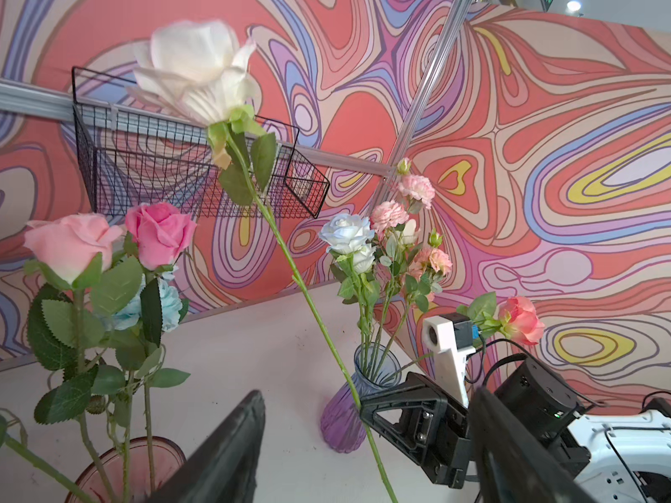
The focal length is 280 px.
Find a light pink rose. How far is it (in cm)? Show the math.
Pixel: (414, 184)
Endpoints: (400, 179), (434, 196)
Apparent span = √((434 - 400)² + (196 - 179)²) = 38 px
Physical span ≈ 7.2 cm
Distance from the camera = focal length × physical span / apparent span = 280 × 7.2 / 38 = 53.1 cm
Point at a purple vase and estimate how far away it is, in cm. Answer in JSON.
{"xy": [341, 425], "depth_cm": 59.2}
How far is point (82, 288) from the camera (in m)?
0.229
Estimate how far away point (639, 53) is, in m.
0.565
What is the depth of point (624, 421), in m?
0.409
